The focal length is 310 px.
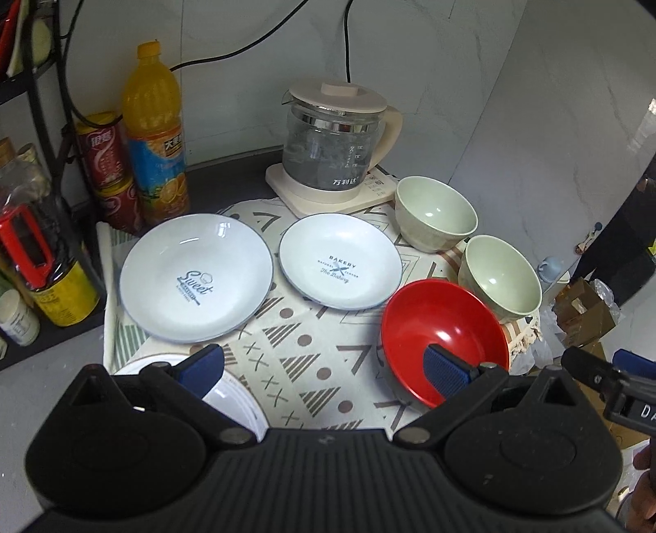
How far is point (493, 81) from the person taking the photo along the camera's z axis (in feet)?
2.43

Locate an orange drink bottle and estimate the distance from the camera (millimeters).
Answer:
(153, 135), 305 millimeters

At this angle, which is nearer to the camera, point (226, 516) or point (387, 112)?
point (226, 516)

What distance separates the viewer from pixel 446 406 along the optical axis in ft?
0.23

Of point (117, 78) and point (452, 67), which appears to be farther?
point (452, 67)

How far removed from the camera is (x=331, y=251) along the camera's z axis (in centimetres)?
44.5

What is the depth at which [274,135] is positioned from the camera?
0.52 metres

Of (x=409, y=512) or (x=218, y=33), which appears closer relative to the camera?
(x=409, y=512)

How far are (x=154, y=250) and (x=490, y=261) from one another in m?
0.51

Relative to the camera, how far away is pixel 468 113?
2.654ft

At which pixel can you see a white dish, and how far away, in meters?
[242,410], 0.274 meters

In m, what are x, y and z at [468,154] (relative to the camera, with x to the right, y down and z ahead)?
(0.530, -0.437, 0.975)

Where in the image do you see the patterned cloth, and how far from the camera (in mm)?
(303, 360), 337 mm

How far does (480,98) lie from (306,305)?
0.90 meters

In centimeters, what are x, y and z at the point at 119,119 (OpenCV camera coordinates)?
(-26.4, -19.9, 29.1)

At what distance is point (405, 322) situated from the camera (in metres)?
0.35

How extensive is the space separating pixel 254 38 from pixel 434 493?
512mm

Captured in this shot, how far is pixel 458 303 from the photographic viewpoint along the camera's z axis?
0.35 meters

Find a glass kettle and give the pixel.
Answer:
[332, 139]

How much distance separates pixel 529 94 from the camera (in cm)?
67.6

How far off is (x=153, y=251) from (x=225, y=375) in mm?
202
